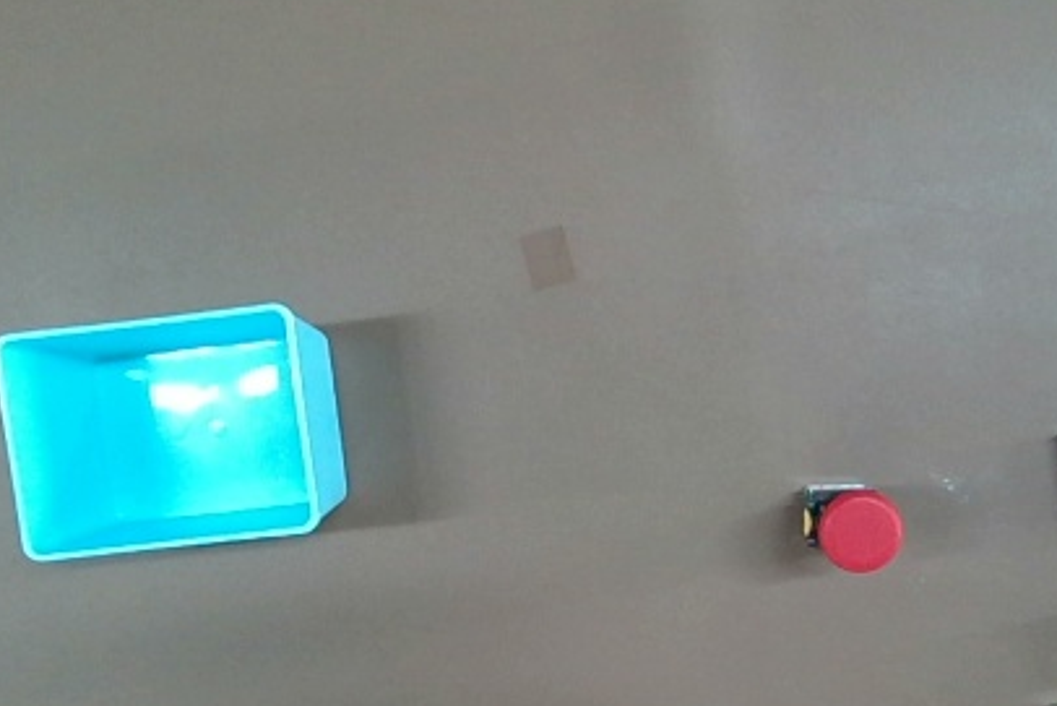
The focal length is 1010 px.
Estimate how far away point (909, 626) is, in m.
0.552
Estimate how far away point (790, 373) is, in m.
0.542
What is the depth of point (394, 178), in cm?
53.6
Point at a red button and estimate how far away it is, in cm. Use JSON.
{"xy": [857, 530], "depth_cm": 47.1}
